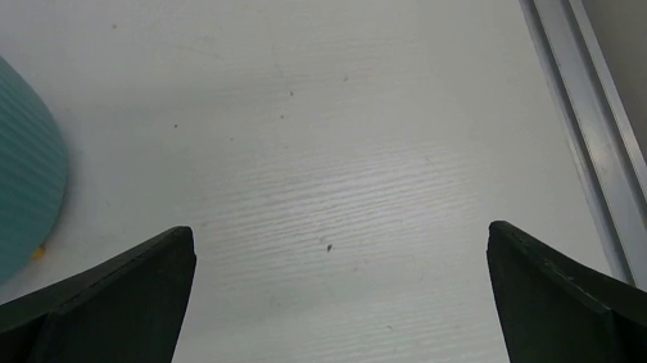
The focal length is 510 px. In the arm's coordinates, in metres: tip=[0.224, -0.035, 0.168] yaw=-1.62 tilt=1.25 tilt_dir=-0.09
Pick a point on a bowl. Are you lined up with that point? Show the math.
Bowl: at (16, 180)
Going straight down, the gripper lands at: (323, 298)
Error right in the image ≈ -0.138 m
Error up in the image ≈ 0.040 m
Image right, in the arm's axes = (cos(yaw), sin(yaw)) = (cos(-1.62), sin(-1.62)) = (-0.049, -0.999)
Image up, in the arm's axes = (-sin(yaw), cos(yaw)) = (0.999, -0.049)
Move = error right × image right + error up × image up = -0.138 × (-0.049, -0.999) + 0.040 × (0.999, -0.049) = (0.047, 0.136) m
Goal = tip + move = (0.224, -0.035) + (0.047, 0.136) = (0.271, 0.101) m
Distance to move = √(0.047² + 0.136²) = 0.144 m
Lined up (within 0.02 m)? 0.144 ≥ 0.02, so no
